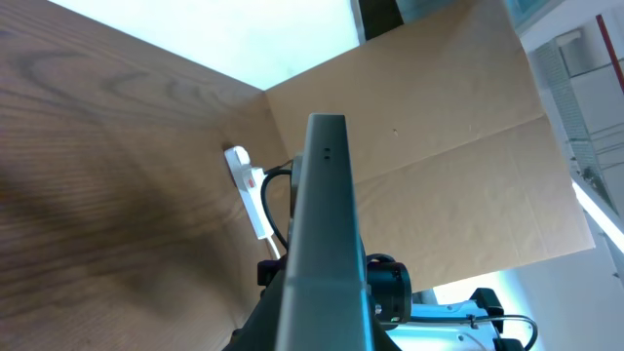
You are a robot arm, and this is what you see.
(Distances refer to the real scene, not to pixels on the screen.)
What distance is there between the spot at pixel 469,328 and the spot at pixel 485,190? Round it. approx. 69 centimetres
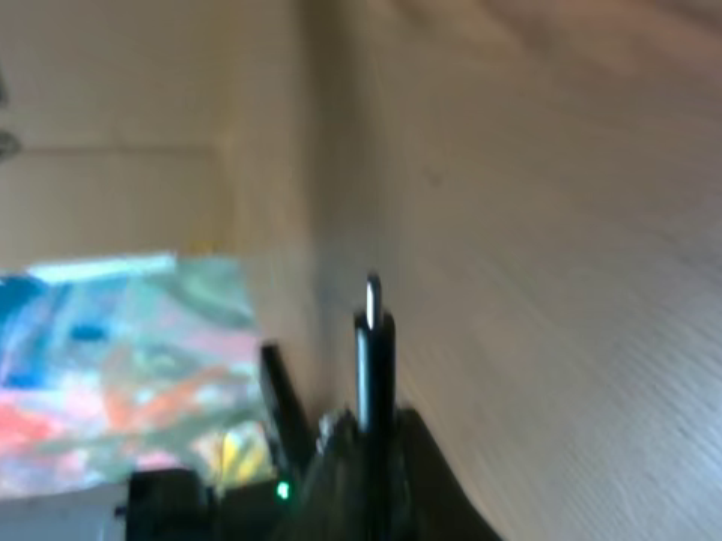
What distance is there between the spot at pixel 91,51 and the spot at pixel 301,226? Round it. approx. 50 centimetres
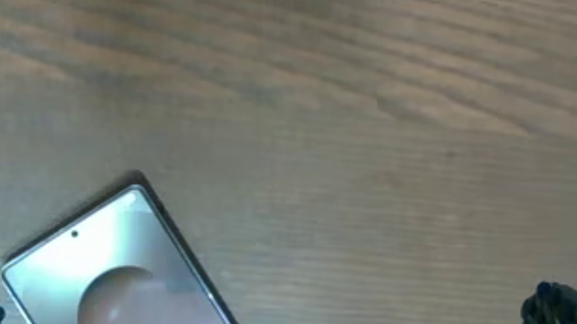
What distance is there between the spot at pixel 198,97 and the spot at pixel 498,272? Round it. approx. 20 centimetres
